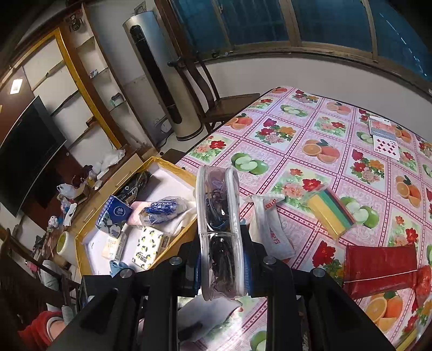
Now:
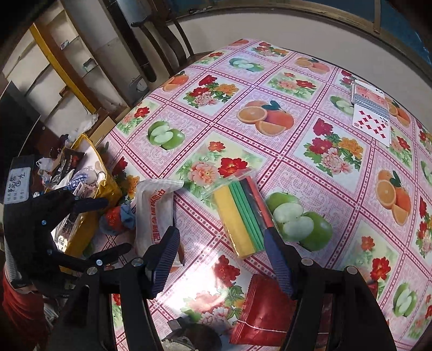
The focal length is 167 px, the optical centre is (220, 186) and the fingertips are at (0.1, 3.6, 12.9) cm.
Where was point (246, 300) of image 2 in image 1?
[344, 268]
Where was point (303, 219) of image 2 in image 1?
[361, 210]
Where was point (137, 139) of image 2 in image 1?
[222, 166]
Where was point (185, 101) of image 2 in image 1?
[257, 138]
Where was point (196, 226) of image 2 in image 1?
[298, 225]
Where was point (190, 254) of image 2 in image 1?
[298, 246]
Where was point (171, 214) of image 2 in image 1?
[278, 219]
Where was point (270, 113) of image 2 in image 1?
[323, 148]
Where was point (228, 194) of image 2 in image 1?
[320, 199]
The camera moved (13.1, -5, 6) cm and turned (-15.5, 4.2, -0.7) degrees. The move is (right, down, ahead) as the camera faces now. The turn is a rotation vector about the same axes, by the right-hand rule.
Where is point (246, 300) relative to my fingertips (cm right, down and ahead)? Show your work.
Match in image 1: (344, 268)
Lens distortion: too large to triangulate
Estimated depth ≈ 13.2 cm
Right of the camera ≈ 2.5 cm
Down from the camera ≈ 11.1 cm
From the fingertips = (right, down, depth) − fingertips = (2.5, 11.1, 13.2) − (0.1, 3.6, 12.9) = (2.4, 7.5, 0.3) cm
Between the fingers? no
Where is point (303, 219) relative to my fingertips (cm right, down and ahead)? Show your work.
Match in image 1: (361, 210)
Lens distortion: too large to triangulate
Estimated depth ≈ 16.3 cm
Right of the camera ≈ 9.1 cm
Down from the camera ≈ 3.6 cm
From the fingertips = (right, down, depth) − fingertips = (9.1, 3.6, 16.3) − (0.1, 3.6, 12.9) = (9.0, 0.0, 3.4) cm
Between the fingers? no
